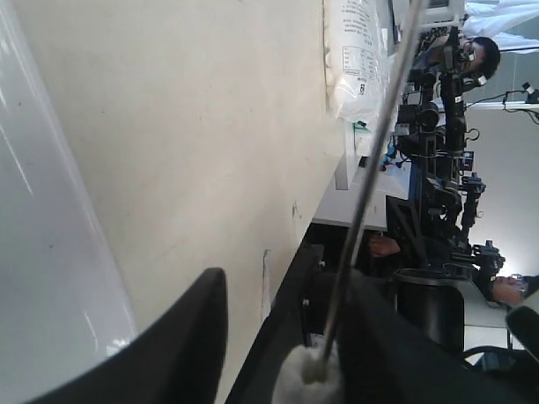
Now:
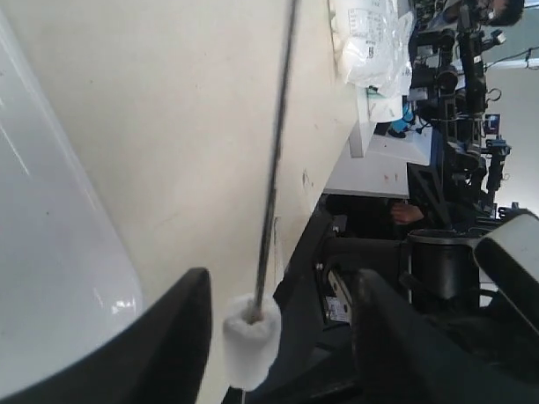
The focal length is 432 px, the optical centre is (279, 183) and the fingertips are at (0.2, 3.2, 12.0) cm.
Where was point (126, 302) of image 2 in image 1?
[120, 340]
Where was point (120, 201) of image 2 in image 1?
[121, 231]
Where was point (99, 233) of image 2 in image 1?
[100, 266]
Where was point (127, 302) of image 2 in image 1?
[121, 340]
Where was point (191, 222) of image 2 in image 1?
[187, 254]
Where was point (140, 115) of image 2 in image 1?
[147, 145]
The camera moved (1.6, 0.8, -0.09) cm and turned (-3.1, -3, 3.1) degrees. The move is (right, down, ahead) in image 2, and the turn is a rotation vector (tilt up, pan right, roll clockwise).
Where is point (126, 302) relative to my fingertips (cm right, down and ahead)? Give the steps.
Same point in image 1: (120, 340)
Lens distortion: small
Corrected for the turn = (120, 340) rotated by (3.1, 3, -3.1) degrees = (156, 319)
Shift in x = 156 − 126 = 30 px
Pixels from centre = 156 − 279 = -123 px
Depth = (focal length × move right − pixels from centre × move ahead) ÷ shift = (432 × 1.6 − (-123) × (-0.09)) ÷ 30 = (691.2 − 11.07) ÷ 30 = 680.13 ÷ 30 = 22.7 cm
Right of the camera = (x − centre x) × depth ÷ focal length = (126 − 279) × 22.7 ÷ 432 = -8.0 cm
Down from the camera = (y − centre y) × depth ÷ focal length = (302 − 183) × 22.7 ÷ 432 = 6.3 cm
Offset = (right, down, depth) − fingertips = (-8.0, 6.3, 22.7) − (0.2, 3.2, 12.0) = (-8.2, 3.1, 10.7) cm
Between the fingers? no
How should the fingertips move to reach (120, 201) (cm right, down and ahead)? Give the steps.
Same point in image 1: (121, 231)
Lens distortion: small
Corrected for the turn = (121, 231) rotated by (3.1, 3, -3.1) degrees = (149, 215)
Shift in x = 149 − 120 = 29 px
Pixels from centre = 149 − 279 = -130 px
Depth = (focal length × move right − pixels from centre × move ahead) ÷ shift = (432 × 1.6 − (-130) × (-0.09)) ÷ 29 = (691.2 − 11.7) ÷ 29 = 679.5 ÷ 29 = 23.4 cm
Right of the camera = (x − centre x) × depth ÷ focal length = (120 − 279) × 23.4 ÷ 432 = -8.6 cm
Down from the camera = (y − centre y) × depth ÷ focal length = (201 − 183) × 23.4 ÷ 432 = 1.0 cm
Offset = (right, down, depth) − fingertips = (-8.6, 1.0, 23.4) − (0.2, 3.2, 12.0) = (-8.8, -2.2, 11.4) cm
Between the fingers? no
